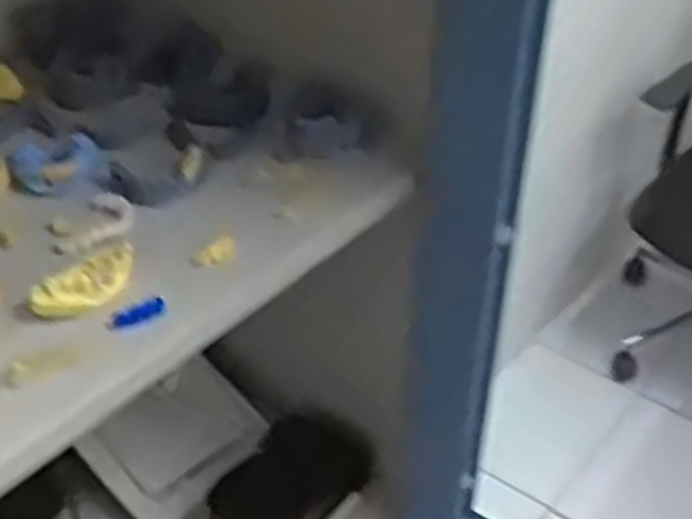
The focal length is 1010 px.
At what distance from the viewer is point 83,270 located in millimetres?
594

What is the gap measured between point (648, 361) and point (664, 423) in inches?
6.15

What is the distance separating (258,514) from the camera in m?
0.905

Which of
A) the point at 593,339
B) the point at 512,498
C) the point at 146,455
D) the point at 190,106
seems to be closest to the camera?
the point at 190,106

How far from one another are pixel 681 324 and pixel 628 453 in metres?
0.277

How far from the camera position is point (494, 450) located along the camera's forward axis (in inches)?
78.70

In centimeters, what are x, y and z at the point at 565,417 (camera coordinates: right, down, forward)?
(42.8, 30.7, 194.7)

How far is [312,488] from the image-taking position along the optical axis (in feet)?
3.012

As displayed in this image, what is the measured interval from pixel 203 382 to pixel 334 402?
0.131 metres

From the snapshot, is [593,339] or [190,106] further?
[593,339]

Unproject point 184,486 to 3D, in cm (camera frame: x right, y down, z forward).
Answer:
(-15.2, 21.4, 95.4)

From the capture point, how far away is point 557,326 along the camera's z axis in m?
2.327

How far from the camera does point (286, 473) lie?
918mm

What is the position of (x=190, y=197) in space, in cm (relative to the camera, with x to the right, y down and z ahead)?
(-10.3, -4.1, 67.8)

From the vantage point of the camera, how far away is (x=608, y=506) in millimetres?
2018

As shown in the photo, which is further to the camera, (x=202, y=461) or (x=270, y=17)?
(x=202, y=461)

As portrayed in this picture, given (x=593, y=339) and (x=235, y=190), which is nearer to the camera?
(x=235, y=190)

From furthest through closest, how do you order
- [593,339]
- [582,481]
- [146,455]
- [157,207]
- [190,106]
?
[593,339]
[582,481]
[146,455]
[190,106]
[157,207]

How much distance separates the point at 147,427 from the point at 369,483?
0.717ft

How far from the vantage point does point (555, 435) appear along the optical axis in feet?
6.439

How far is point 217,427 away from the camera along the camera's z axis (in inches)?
39.65

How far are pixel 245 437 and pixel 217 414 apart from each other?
3.7cm

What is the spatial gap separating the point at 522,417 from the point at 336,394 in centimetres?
104.4
